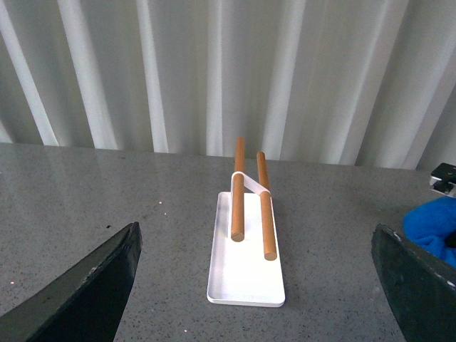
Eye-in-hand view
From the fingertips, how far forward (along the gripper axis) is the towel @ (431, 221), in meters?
0.259
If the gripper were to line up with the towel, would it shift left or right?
right
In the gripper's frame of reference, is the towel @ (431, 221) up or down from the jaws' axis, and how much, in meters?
0.206 down
